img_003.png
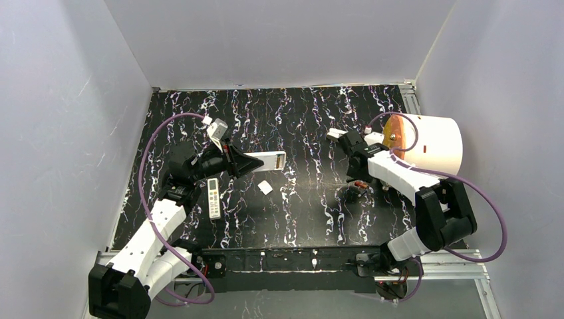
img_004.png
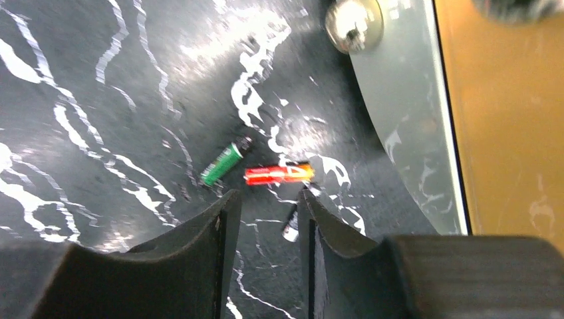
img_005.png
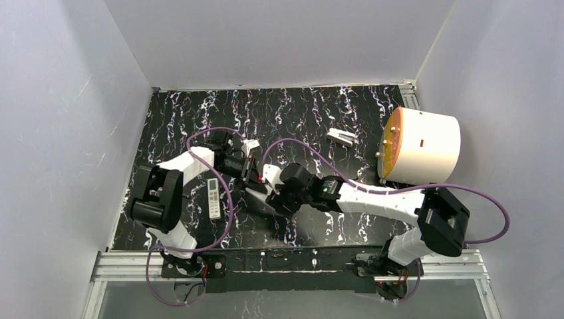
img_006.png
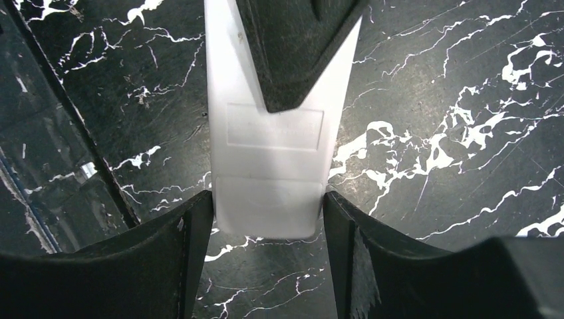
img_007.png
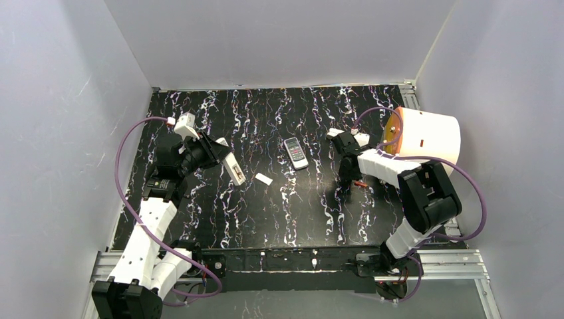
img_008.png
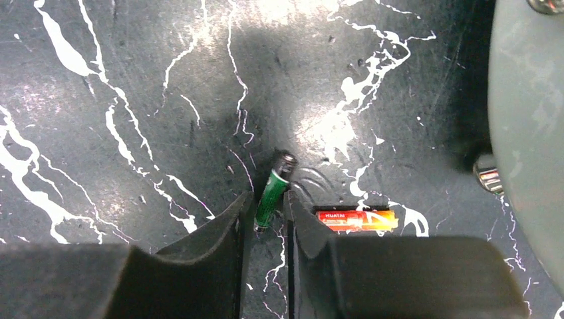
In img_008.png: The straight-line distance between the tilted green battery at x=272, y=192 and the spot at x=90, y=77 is 9.8 cm.
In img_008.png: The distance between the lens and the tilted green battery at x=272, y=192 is 14.8 cm.
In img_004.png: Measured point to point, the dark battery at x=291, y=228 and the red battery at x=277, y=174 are 4.7 cm apart.
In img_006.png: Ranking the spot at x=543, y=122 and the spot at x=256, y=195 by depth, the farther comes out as the spot at x=543, y=122.
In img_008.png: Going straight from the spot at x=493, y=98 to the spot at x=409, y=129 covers 3.9 cm.
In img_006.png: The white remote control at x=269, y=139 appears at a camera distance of 11.7 cm.
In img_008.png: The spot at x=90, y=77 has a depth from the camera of 12.6 cm.
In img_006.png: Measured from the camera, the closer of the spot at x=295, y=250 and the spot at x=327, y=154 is the spot at x=327, y=154.
